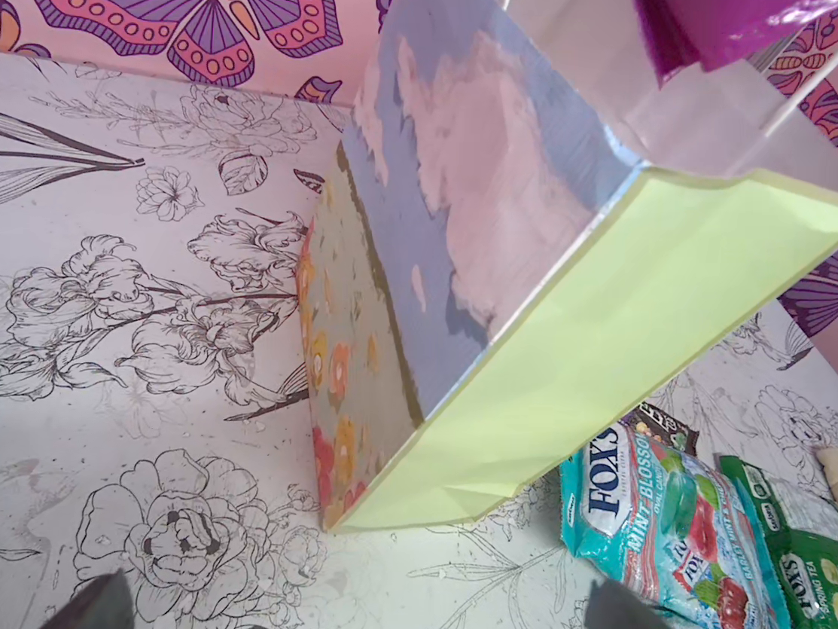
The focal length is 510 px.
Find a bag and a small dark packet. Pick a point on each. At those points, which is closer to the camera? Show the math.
Bag: pixel (522, 267), depth ≈ 15.8 cm
Small dark packet: pixel (657, 428), depth ≈ 43.3 cm
Compare the depths: 15.8 < 43.3
Closer: bag
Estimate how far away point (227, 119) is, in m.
0.524
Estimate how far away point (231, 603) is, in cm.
28.0
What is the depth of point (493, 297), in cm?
17.0
